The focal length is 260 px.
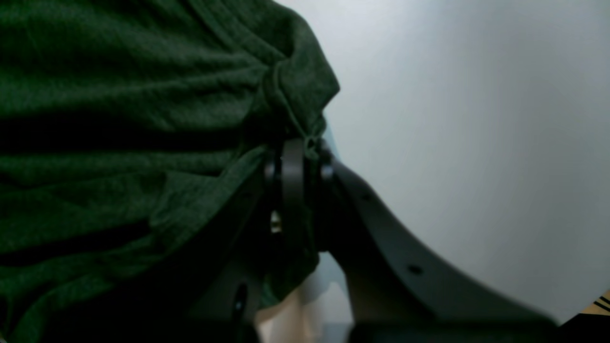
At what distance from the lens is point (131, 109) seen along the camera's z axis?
0.107 m

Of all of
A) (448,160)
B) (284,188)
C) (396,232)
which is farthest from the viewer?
(448,160)

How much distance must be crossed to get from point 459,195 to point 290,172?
0.103 metres

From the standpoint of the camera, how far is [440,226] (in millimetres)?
141

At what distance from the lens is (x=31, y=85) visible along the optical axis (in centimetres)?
10.5

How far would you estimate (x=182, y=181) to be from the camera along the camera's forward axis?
0.112 meters

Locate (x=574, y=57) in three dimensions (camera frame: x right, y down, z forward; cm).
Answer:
(15.1, -6.4, 14.4)

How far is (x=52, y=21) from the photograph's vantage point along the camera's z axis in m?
0.101

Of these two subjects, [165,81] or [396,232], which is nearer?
[396,232]

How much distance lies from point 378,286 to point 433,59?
126mm

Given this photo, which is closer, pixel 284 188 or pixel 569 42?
pixel 284 188

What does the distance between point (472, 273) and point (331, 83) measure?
0.128m

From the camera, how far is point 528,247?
146mm

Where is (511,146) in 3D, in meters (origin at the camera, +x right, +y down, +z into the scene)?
(0.113, -0.014, 0.143)

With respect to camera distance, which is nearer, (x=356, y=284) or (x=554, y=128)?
(x=356, y=284)

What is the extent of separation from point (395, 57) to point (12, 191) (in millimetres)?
187

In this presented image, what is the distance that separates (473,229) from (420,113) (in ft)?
0.232

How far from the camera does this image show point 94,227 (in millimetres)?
110

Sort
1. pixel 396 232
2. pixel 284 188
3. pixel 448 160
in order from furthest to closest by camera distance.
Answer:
1. pixel 448 160
2. pixel 284 188
3. pixel 396 232

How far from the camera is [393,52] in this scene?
0.136 metres

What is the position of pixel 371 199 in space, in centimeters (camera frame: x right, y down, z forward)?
(1.9, 0.8, 7.8)

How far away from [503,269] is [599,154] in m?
0.088

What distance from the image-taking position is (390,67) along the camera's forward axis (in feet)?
0.448
